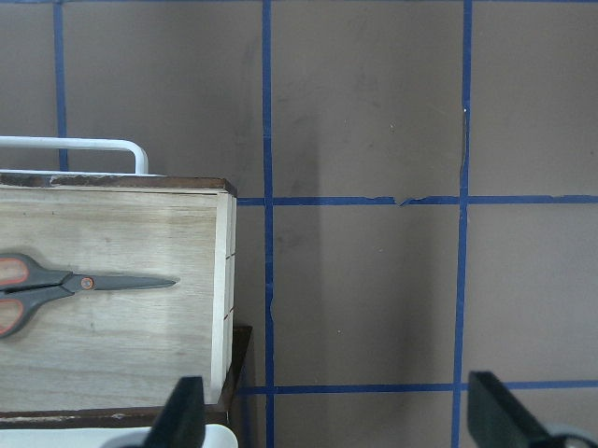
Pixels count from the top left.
Query: Along the gripper's pointing direction, would the white handle seen at (7, 142) lie beyond a 10 cm advance?
Result: Yes.
Query: I want to point straight at the white handle seen at (7, 142). In my camera view, up or down?
Result: Up.
Query: Report the distance the scissors seen at (30, 285) lies ahead of the fingertips along the gripper's heading.
Result: 24.4 cm.
Query: For alignment with the scissors seen at (30, 285), what lateral step should the arm take?
Result: Left 26.7 cm.
Query: Tell me whether the white handle seen at (7, 142) is left or right of the end effector.
Result: Left.
